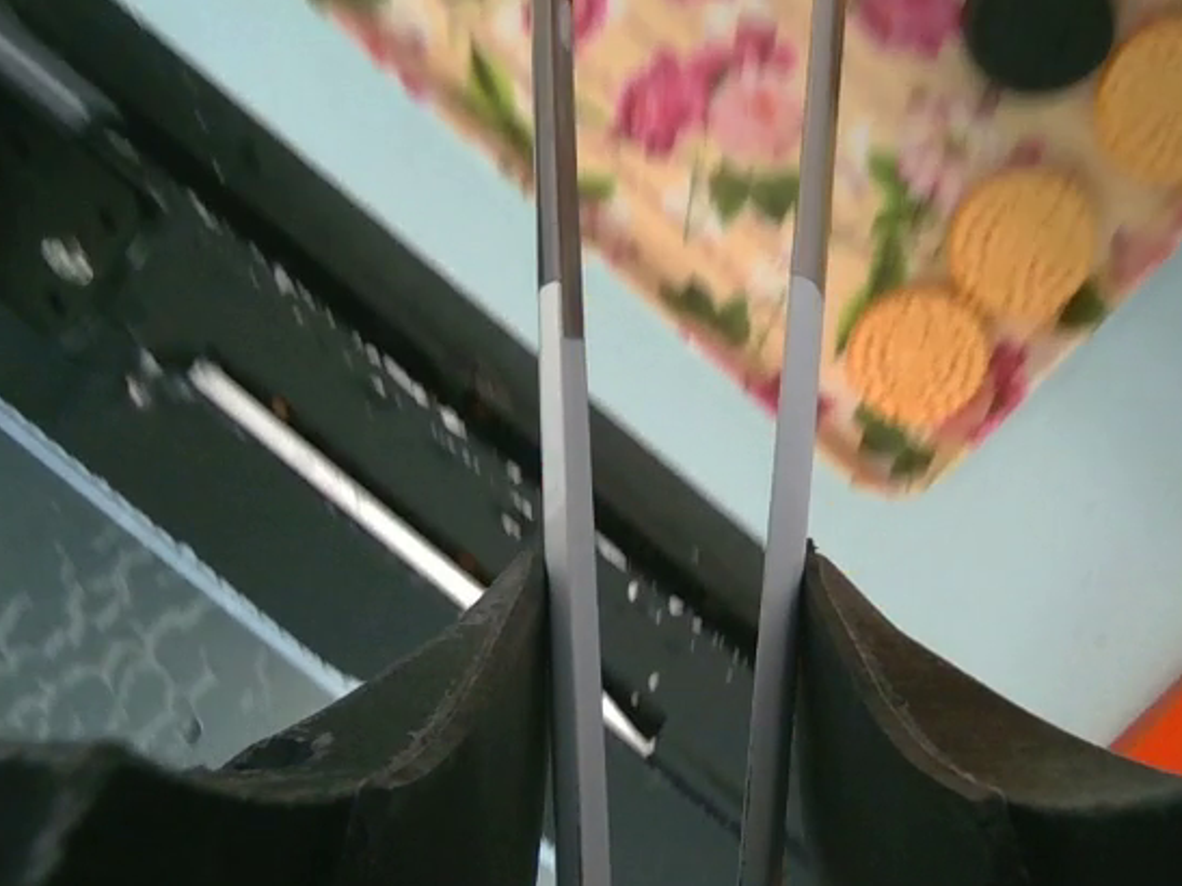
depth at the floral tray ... 0.307 m
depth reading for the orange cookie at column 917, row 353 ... 0.316 m
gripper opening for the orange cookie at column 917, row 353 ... 0.045 m
